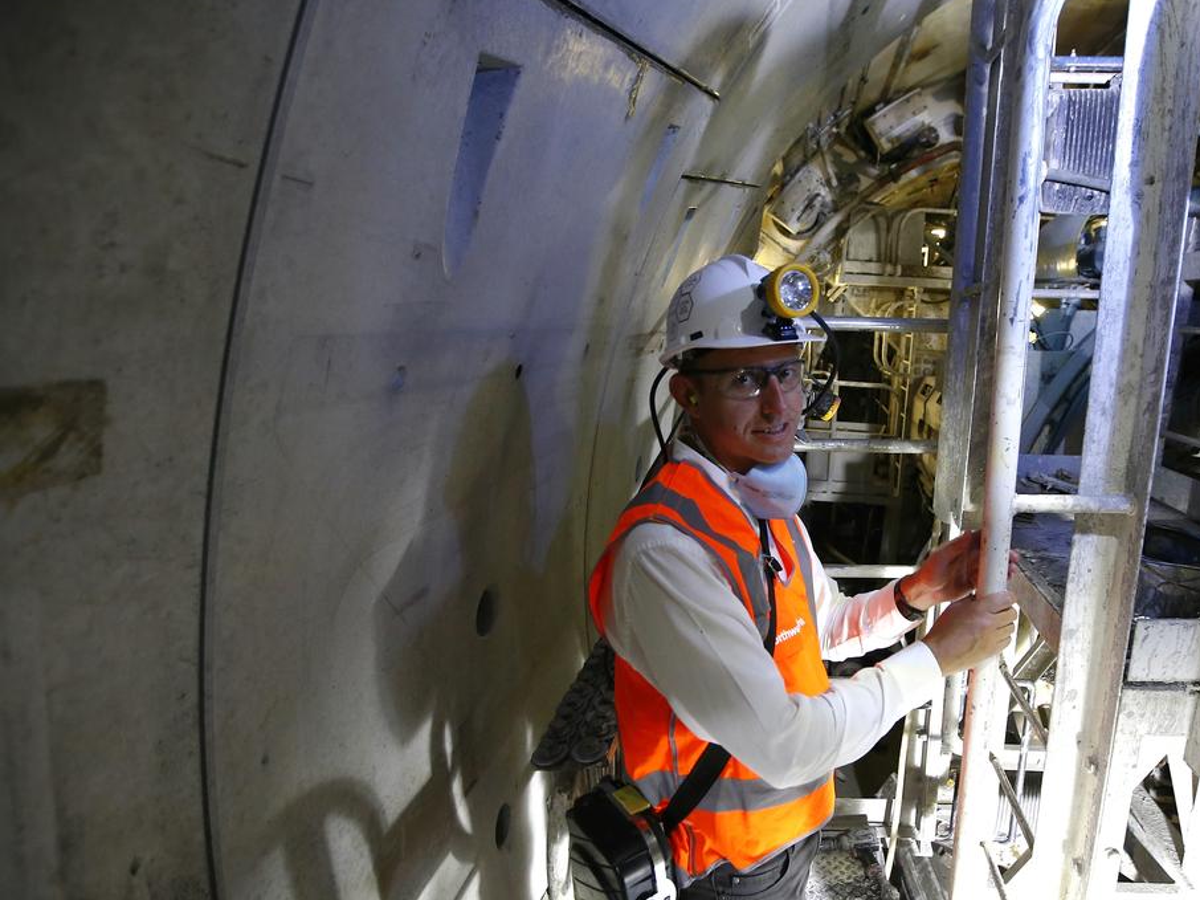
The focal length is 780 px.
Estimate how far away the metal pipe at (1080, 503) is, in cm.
189.2
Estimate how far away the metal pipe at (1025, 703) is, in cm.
231.1
